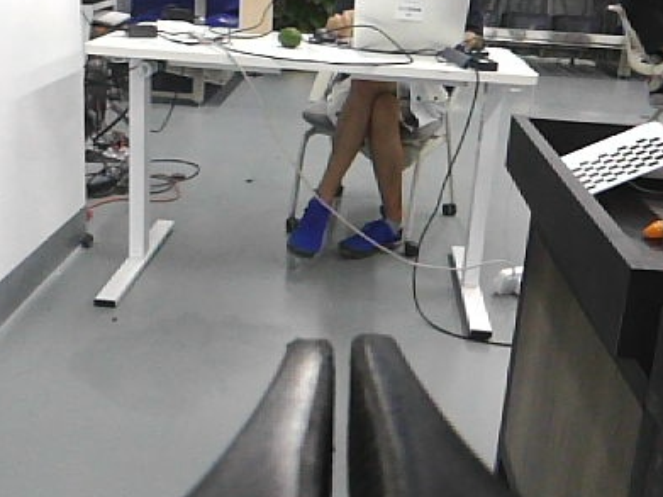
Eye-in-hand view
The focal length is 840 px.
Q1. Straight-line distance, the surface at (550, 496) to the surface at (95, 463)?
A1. Close to 0.90 m.

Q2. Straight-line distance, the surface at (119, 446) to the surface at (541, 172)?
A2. Close to 1.05 m.

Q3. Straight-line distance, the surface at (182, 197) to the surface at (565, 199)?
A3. Close to 2.42 m.

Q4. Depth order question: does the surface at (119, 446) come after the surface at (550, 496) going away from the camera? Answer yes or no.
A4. yes

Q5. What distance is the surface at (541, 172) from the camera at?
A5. The surface at (541, 172) sits about 1.30 m away.

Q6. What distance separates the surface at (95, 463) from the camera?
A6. Around 1.73 m.

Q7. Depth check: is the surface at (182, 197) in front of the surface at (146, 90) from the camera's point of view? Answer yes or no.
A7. no

